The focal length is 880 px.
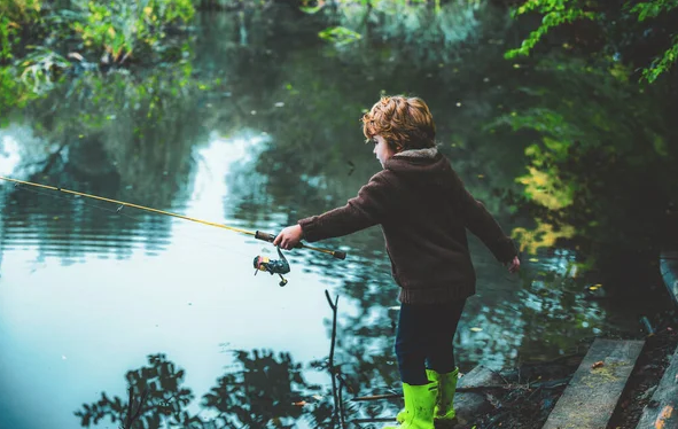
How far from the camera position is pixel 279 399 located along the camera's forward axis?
4.31 meters

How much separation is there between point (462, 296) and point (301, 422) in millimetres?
1096

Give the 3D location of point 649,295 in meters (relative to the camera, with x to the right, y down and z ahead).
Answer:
(2.00, 0.52, 5.63)

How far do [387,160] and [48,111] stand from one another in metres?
9.69

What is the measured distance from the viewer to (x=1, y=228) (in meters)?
7.02

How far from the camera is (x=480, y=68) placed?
51.9ft

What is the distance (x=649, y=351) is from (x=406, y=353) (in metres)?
1.56

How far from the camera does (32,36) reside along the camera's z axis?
53.8ft

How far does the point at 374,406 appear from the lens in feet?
13.8

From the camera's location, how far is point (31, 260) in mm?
6324

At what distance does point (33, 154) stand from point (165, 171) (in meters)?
1.70

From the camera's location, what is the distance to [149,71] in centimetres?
1612

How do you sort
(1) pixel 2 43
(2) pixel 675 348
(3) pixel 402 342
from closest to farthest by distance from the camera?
1. (3) pixel 402 342
2. (2) pixel 675 348
3. (1) pixel 2 43

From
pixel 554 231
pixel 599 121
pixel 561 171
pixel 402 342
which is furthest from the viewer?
pixel 599 121

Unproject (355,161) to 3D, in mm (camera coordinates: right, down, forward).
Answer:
(174, -576, 9454)

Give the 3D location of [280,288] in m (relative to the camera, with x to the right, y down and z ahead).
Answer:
(-0.39, 0.50, 5.87)

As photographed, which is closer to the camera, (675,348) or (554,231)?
(675,348)

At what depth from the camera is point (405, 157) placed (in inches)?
134

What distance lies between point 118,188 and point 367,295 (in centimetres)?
354

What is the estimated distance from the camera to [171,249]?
657 centimetres

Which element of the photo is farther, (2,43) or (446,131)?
(2,43)

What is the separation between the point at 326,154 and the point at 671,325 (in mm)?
5447

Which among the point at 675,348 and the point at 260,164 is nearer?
the point at 675,348
